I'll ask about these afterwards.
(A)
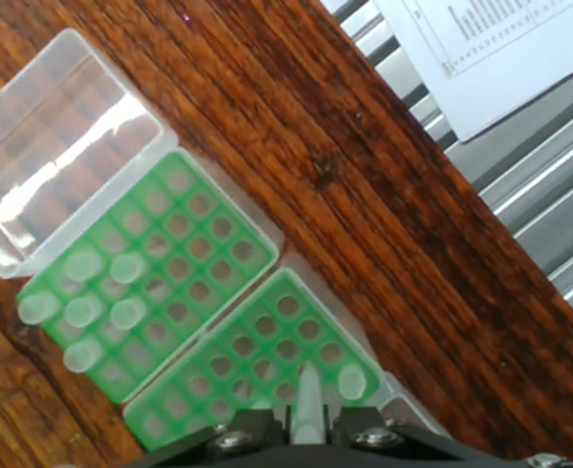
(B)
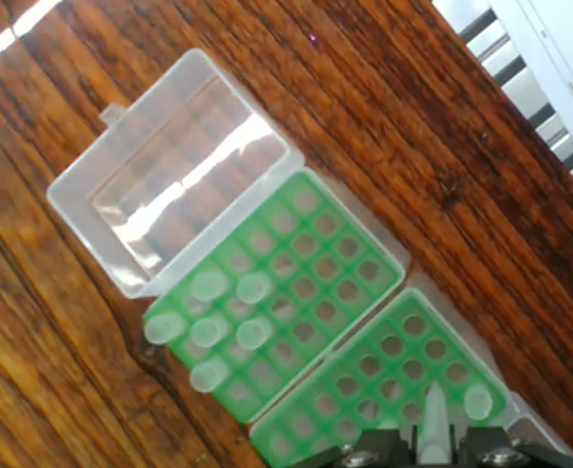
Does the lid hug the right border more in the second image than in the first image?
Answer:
Yes.
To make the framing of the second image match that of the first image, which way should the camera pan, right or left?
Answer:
Right.
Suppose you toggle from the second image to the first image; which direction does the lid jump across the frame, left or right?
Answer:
Left.
